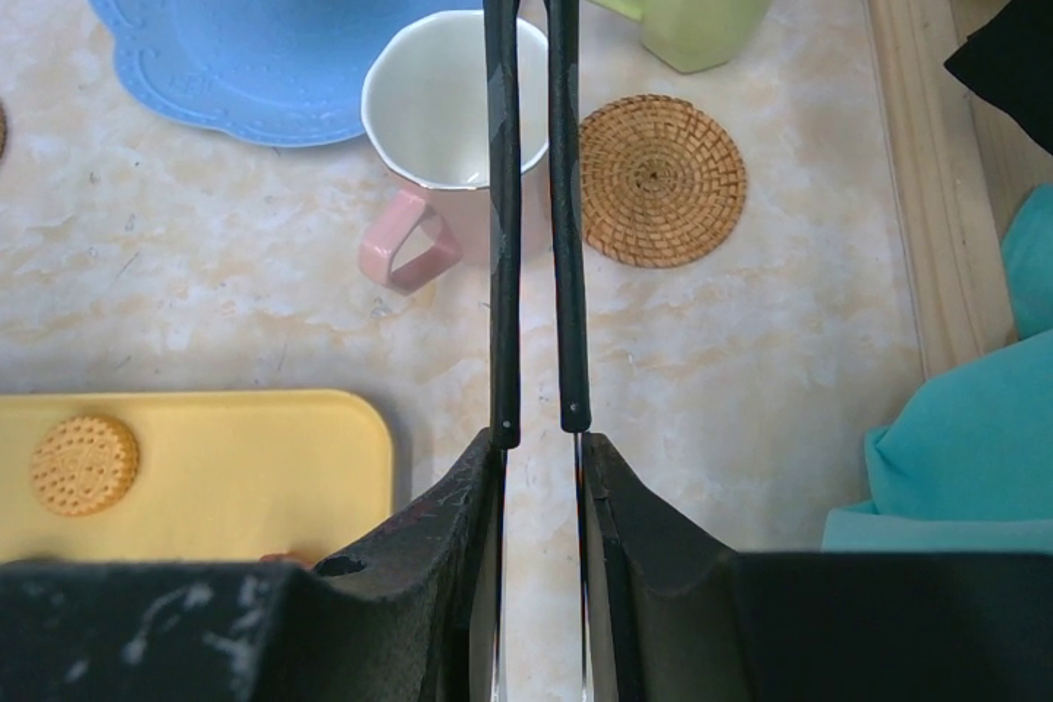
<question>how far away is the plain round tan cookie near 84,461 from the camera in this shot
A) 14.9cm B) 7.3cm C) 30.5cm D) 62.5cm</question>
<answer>C</answer>
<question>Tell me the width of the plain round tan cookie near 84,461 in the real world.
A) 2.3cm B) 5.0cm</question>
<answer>B</answer>
